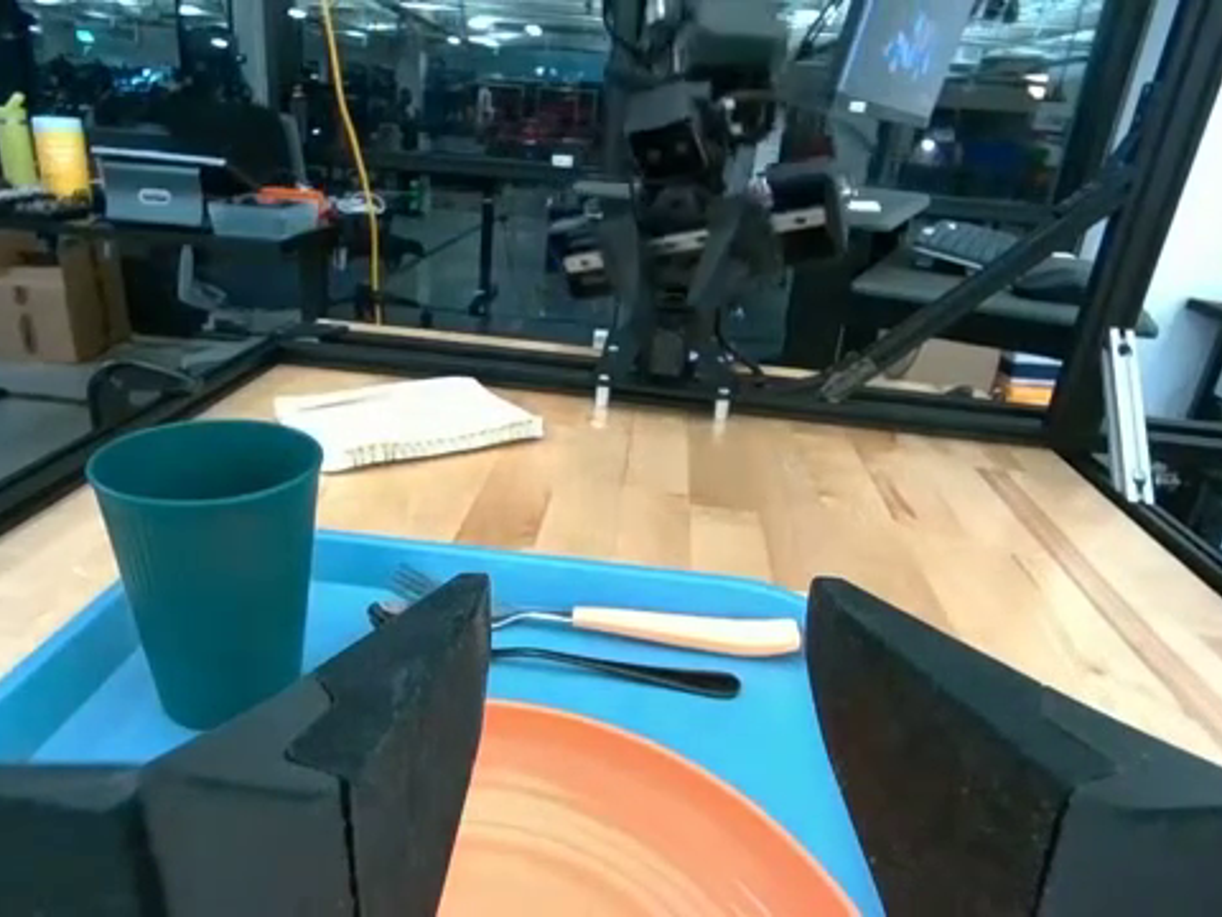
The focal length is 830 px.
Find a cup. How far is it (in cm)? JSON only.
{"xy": [197, 520], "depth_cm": 28.6}
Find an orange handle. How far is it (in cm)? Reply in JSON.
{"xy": [711, 635], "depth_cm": 40.6}
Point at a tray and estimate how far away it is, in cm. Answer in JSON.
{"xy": [67, 711], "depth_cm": 32.2}
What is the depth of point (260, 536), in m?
0.300
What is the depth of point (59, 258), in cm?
290.7
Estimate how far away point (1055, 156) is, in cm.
380.8
